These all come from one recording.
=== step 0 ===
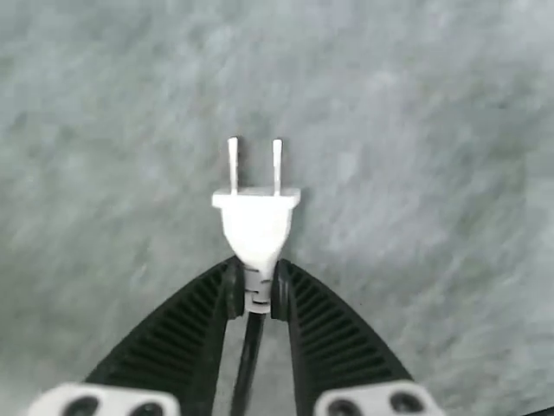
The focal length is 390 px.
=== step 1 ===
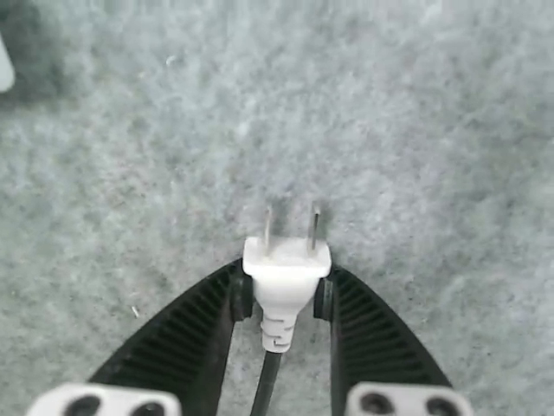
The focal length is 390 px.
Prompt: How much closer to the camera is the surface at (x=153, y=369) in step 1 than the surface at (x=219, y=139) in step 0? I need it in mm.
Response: 35 mm

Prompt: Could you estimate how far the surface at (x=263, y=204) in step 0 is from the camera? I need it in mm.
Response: 110 mm

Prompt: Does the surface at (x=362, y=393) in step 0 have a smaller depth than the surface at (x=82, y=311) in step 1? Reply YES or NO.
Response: YES

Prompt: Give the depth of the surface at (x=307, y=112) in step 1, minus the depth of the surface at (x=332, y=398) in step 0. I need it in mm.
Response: 26 mm

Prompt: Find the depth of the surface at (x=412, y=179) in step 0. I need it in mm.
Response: 124 mm

